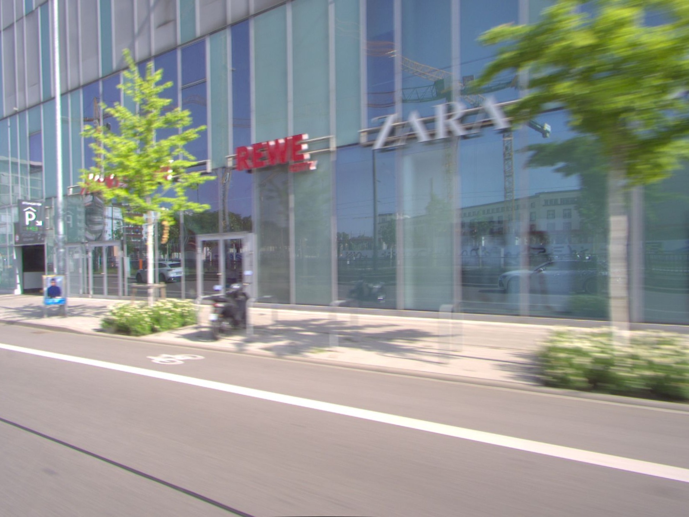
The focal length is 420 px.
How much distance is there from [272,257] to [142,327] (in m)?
4.80

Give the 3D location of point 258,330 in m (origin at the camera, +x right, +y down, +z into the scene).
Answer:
(-2.03, 1.63, 9.82)

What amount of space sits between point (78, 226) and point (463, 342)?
59.9ft

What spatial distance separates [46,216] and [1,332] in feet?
38.9

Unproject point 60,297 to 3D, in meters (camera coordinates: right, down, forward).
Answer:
(-8.72, 1.13, 12.49)

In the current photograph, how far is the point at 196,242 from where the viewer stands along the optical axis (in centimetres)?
1499

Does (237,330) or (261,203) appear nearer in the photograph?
(237,330)

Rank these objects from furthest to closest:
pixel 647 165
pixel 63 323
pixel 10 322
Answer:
pixel 10 322
pixel 63 323
pixel 647 165

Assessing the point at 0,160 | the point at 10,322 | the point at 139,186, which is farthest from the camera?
the point at 0,160

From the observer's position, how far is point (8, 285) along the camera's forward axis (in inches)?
877

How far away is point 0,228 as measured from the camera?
2266 centimetres

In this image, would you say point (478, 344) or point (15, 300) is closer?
point (478, 344)

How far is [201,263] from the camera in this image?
14902mm

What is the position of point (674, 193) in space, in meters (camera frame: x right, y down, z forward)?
(7.57, -1.42, 10.18)

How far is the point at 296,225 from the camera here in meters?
12.9

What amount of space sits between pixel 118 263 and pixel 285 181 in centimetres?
889

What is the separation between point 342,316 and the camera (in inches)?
456

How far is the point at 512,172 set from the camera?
10.1m

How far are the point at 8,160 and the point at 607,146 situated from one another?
27.5 meters

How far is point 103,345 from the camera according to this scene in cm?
855

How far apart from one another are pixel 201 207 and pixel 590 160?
1073 cm

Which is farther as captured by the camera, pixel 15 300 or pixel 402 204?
pixel 15 300

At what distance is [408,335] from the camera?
8896 mm
